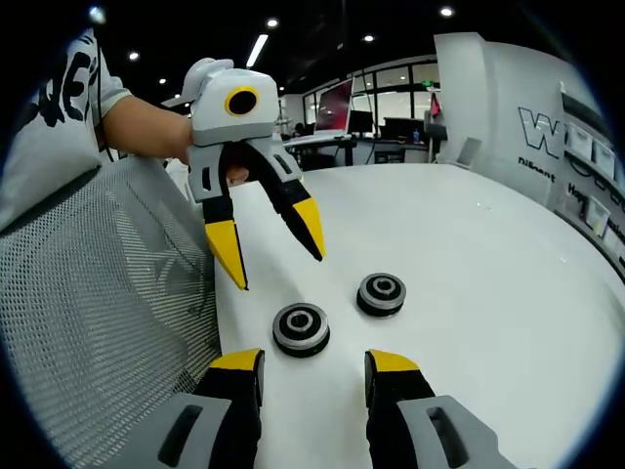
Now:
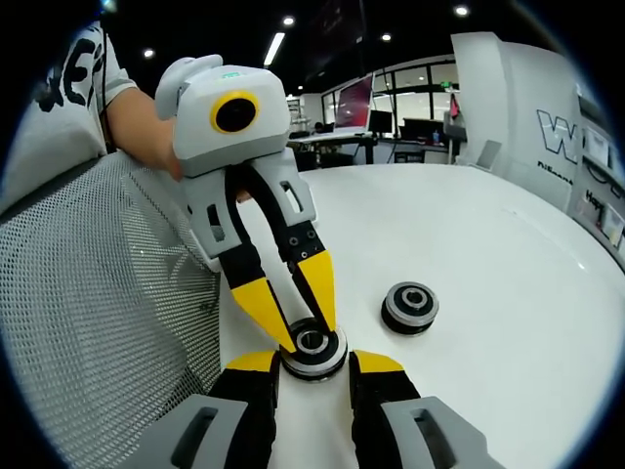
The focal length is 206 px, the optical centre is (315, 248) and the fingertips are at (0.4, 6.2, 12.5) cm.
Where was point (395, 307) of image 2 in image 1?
[368, 293]
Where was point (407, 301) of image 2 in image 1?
[378, 288]
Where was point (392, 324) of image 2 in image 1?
[365, 308]
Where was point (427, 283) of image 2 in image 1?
[397, 275]
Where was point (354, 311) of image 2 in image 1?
[333, 298]
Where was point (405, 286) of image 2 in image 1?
[377, 276]
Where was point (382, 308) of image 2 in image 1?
[357, 295]
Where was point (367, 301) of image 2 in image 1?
[345, 290]
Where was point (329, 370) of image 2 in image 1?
[312, 344]
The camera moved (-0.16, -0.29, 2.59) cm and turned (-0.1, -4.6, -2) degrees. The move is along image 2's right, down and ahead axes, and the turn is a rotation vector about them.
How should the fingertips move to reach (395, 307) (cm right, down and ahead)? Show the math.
Match in image 1: (368, 293)
Lens distortion: too large to triangulate
Depth ≈ 13.3 cm
Right of the camera ≈ 5.7 cm
Down from the camera ≈ 4.1 cm
Offset = (right, down, depth) - fingertips = (5.7, 4.1, 13.3) - (0.4, 6.2, 12.5) = (5.3, -2.1, 0.8) cm
Is that point where the fingertips would close? no
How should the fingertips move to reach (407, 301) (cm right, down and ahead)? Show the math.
Match in image 1: (378, 288)
Lens distortion: too large to triangulate
Depth ≈ 13.3 cm
Right of the camera ≈ 6.6 cm
Down from the camera ≈ 3.7 cm
Offset = (right, down, depth) - fingertips = (6.6, 3.7, 13.3) - (0.4, 6.2, 12.5) = (6.2, -2.5, 0.8) cm
Is that point where the fingertips would close? no
